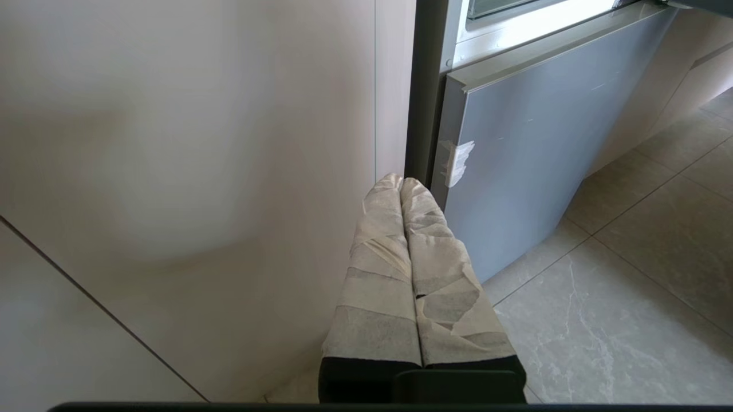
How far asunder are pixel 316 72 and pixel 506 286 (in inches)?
38.72

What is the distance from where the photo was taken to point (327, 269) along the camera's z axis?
76.1 centimetres

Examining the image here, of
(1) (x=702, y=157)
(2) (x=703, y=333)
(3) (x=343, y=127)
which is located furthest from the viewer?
(1) (x=702, y=157)

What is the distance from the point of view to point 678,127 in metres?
1.659

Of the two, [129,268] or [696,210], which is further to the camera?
[696,210]

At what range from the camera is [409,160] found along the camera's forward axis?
0.705 meters

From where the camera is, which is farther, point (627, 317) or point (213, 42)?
point (627, 317)

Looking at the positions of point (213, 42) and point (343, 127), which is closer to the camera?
point (213, 42)

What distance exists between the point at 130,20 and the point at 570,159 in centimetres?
93.9

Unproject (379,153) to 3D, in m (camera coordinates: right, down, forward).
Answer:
(0.023, -0.100, 0.632)

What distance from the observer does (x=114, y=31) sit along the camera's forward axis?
1.041ft

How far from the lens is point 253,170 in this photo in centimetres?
49.5

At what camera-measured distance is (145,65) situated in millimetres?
346

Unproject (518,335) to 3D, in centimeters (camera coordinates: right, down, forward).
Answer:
(45.0, 36.2, 109.0)

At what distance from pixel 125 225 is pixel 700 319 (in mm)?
1489

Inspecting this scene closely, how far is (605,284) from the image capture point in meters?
1.191

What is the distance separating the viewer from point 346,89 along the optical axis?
1.657 feet

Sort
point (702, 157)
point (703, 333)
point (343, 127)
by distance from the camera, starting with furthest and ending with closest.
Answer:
1. point (702, 157)
2. point (703, 333)
3. point (343, 127)

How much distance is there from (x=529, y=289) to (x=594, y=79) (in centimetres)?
68.8

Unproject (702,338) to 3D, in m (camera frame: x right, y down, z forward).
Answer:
(0.984, 0.367, 1.074)

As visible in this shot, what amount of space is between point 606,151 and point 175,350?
4.813 ft

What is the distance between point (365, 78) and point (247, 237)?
292 millimetres

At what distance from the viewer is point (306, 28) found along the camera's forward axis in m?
0.419
